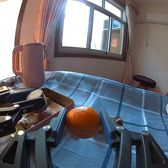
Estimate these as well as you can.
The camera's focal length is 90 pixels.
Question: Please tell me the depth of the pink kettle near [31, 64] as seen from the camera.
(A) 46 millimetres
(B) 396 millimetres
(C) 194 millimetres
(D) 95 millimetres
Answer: B

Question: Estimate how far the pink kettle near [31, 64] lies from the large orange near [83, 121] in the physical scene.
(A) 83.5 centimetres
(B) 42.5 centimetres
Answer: B

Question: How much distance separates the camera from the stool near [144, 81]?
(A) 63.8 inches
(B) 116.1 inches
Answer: A

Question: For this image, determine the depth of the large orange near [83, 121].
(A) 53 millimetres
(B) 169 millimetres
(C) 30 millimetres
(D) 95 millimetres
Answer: D

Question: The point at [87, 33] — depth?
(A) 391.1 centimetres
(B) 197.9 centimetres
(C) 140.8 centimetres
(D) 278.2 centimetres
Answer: C

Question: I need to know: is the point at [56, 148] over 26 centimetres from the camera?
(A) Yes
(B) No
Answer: B

